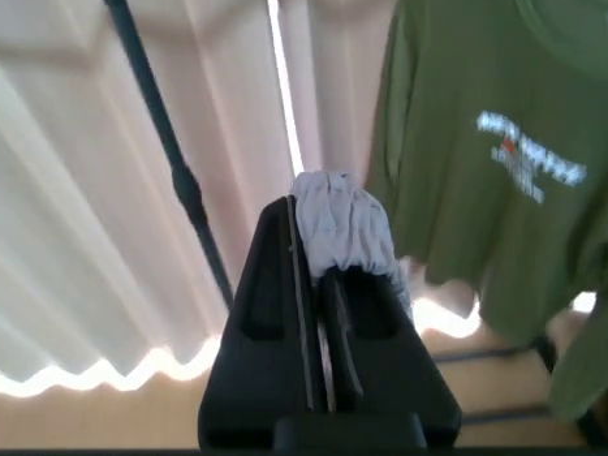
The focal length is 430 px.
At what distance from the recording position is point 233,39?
0.53m

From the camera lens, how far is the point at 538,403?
1115 millimetres

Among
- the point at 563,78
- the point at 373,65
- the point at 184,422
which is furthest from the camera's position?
the point at 184,422

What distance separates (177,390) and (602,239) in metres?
1.08

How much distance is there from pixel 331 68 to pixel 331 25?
0.06 m

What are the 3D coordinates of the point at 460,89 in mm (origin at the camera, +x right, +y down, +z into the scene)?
(171, -154, 487)

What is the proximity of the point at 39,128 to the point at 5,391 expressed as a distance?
1050 millimetres

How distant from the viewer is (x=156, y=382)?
122.2 centimetres

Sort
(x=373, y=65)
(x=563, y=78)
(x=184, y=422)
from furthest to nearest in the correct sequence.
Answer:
(x=184, y=422)
(x=373, y=65)
(x=563, y=78)

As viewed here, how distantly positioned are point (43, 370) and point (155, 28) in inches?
42.41

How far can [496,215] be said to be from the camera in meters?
0.66

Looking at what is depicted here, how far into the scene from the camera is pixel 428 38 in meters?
0.47

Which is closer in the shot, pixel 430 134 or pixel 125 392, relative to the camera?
pixel 430 134

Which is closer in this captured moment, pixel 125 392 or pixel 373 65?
pixel 373 65

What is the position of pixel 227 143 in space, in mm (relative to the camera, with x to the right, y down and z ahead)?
(-119, -128, 641)

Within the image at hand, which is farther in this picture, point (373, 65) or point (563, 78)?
point (373, 65)

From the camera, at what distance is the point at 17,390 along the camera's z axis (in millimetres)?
1219

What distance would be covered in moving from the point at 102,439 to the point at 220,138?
38.79 inches

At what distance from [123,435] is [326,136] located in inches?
40.12

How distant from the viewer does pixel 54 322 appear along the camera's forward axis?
0.97 meters

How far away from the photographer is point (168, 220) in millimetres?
766

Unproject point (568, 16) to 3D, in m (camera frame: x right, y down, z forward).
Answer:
(0.230, -0.186, 0.392)

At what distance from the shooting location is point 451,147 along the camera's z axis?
55.4cm
